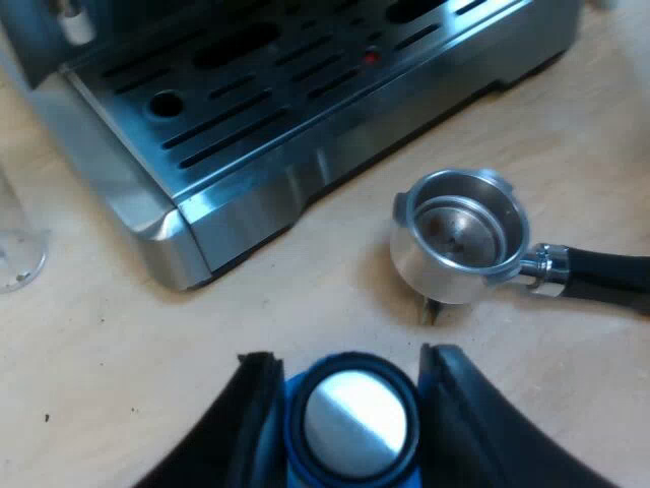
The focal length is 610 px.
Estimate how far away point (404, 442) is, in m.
0.102
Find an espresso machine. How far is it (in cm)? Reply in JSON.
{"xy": [208, 116], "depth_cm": 32.0}
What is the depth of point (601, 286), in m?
0.309
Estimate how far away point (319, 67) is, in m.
0.345
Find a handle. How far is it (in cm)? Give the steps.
Location: (610, 279)
Edge pixels: (605, 302), (611, 254)
Apparent size = √((611 - 605)² + (302 - 254)²) = 48 px
Real size ≈ 2.4 cm
Depth = focal length · real size / apparent size = 610 · 2.4 / 48 = 30.5 cm
